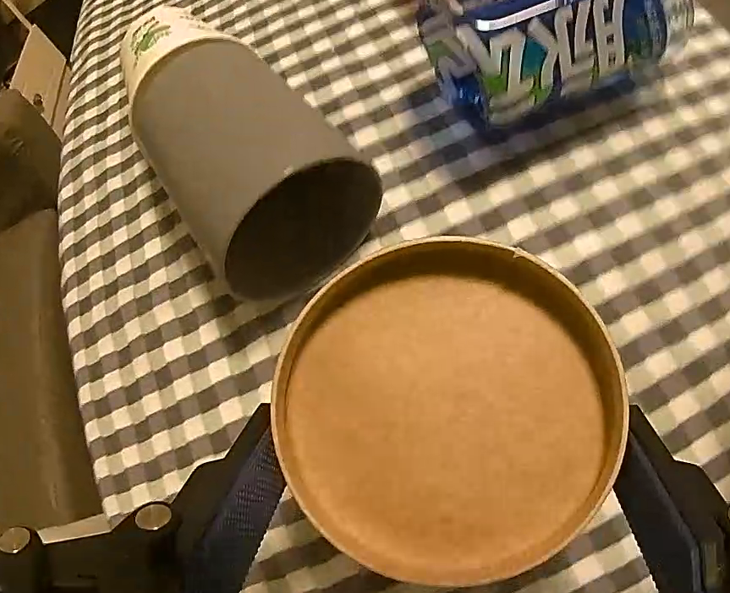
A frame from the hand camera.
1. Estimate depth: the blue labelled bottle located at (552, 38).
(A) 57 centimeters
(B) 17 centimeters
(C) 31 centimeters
B
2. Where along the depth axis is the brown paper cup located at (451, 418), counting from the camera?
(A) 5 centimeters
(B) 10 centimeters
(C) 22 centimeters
B
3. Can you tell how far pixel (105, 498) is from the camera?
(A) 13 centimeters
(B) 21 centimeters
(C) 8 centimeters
B
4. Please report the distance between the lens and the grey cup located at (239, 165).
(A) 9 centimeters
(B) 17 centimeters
B
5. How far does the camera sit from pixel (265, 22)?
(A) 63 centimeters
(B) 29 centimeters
B
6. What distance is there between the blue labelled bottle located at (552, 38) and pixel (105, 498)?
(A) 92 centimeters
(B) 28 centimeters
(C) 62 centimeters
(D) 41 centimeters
B
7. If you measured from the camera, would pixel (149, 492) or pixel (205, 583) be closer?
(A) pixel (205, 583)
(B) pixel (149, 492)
A
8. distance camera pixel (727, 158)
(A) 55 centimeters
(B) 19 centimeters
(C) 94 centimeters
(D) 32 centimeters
B
